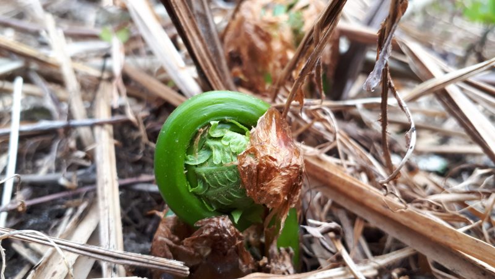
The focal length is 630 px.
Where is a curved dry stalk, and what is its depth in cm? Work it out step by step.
Location: (408, 135)
Edges: (387, 67), (391, 180)
Size in pixels = sqrt((391 - 387)^2 + (180 - 67)^2) = 113 px
True size ≈ 3.0 cm
Depth = focal length * true size / size in pixels = 630 * 3.0 / 113 = 16.7 cm
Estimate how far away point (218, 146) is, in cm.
16.8
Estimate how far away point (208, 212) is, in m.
0.174
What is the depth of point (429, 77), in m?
0.210
